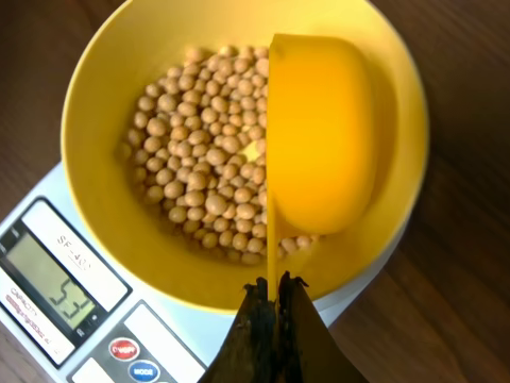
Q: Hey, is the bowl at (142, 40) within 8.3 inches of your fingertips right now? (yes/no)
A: yes
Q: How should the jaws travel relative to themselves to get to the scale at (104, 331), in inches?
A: For the tool tip to get to the scale at (104, 331), move it 3.1 inches to the left, 2.4 inches down and 2.0 inches forward.
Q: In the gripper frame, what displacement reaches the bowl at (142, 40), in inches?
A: Measured from the fingertips in the gripper's own frame, the bowl at (142, 40) lies 1.9 inches to the left, 2.7 inches up and 2.8 inches forward.
